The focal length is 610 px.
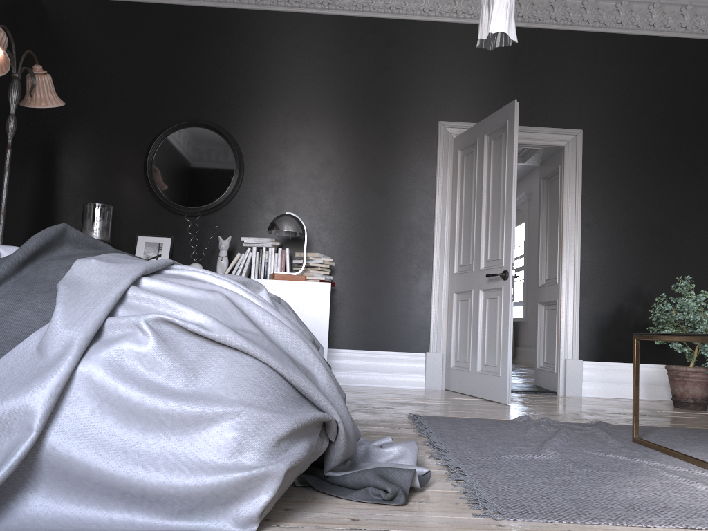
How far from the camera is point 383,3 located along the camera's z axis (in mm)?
5904

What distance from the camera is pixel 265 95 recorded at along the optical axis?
19.1 ft

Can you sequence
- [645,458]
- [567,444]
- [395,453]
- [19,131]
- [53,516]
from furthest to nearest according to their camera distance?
1. [19,131]
2. [567,444]
3. [645,458]
4. [395,453]
5. [53,516]

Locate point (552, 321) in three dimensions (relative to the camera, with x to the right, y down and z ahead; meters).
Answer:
(1.97, 0.44, 6.07)

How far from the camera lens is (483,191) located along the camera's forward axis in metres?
5.22

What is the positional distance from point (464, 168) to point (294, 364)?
4.16m

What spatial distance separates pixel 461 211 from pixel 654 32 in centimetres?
266

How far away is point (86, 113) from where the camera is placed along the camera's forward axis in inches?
226

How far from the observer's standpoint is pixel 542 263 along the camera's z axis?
6.38 meters

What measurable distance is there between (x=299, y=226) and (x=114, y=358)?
3.58 m

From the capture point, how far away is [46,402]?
56.7 inches

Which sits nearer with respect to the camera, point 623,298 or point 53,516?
point 53,516

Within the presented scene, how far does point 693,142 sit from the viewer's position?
593cm

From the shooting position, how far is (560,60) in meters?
5.95

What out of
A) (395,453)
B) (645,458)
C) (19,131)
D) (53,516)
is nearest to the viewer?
(53,516)

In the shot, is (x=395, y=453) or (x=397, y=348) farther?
(x=397, y=348)

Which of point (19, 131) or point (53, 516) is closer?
point (53, 516)

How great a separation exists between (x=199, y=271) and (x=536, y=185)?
10865mm

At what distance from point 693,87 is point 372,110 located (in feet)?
10.3

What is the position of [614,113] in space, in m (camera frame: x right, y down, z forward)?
(2.52, -1.59, 5.93)

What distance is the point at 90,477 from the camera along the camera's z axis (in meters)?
1.45

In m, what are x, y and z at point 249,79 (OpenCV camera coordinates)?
(-0.99, -1.88, 5.83)

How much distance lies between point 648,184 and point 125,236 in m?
4.97
